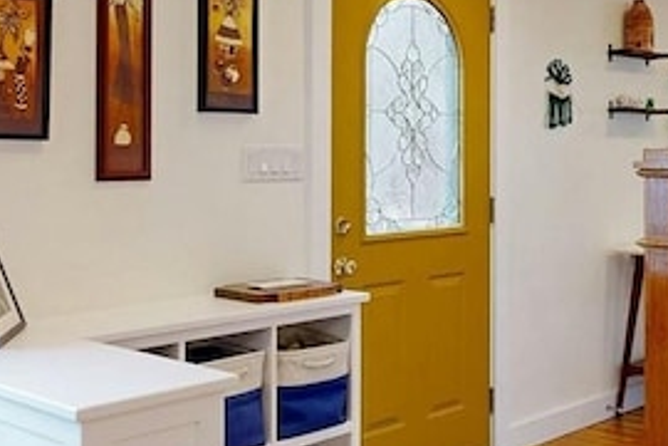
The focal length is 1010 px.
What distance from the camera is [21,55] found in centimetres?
279

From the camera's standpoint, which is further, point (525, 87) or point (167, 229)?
point (525, 87)

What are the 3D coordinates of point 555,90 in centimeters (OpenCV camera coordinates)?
(99, -59, 441)

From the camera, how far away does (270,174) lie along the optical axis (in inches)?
133

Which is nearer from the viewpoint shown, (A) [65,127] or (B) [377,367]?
(A) [65,127]

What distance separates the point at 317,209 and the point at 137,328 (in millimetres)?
948

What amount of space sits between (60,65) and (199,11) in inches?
18.8

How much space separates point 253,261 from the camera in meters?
3.34

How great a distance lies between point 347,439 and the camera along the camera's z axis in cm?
325

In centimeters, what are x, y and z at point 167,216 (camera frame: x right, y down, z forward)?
(-49, -2, 312)

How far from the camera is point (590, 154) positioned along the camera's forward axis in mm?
4659

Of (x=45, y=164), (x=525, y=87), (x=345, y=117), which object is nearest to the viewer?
(x=45, y=164)

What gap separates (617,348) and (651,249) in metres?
2.52

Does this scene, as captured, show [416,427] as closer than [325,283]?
No

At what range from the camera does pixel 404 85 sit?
12.4 feet

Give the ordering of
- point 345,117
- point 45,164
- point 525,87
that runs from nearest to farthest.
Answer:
1. point 45,164
2. point 345,117
3. point 525,87

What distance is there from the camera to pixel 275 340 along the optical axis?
3082 millimetres

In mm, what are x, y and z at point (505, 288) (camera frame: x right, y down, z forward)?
(721, 275, 4186)

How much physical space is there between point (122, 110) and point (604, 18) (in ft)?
8.53

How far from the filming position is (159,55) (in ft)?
10.1

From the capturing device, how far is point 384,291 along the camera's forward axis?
148 inches

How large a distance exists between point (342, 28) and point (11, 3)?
116 centimetres

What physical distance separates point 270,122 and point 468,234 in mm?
1068
